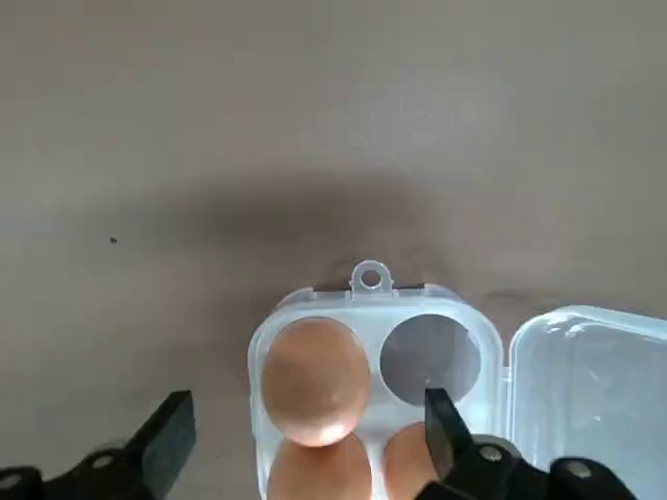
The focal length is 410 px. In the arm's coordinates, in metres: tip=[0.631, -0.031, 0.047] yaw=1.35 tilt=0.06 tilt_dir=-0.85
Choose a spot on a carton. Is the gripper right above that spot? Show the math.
Carton: at (392, 409)
Spot straight below the gripper: (312, 393)
Offset right in the picture ~ 0.033 m
Offset up in the picture ~ -0.013 m
Picture right, in the arm's axes = (cos(yaw), sin(yaw)) = (cos(1.35), sin(1.35)) = (0.219, 0.976)
Picture up, in the arm's axes = (-sin(yaw), cos(yaw)) = (-0.976, 0.219)
Move = offset right * picture right + offset up * picture up = 0.033 * (0.219, 0.976) + (-0.013) * (-0.976, 0.219) = (0.020, 0.029) m
Goal = tip + move = (0.631, -0.031) + (0.020, 0.029) = (0.651, -0.002) m
Length of the move = sqrt(0.020**2 + 0.029**2) = 0.035 m
Lined up (within 0.02 m)? 0.035 >= 0.02, so no
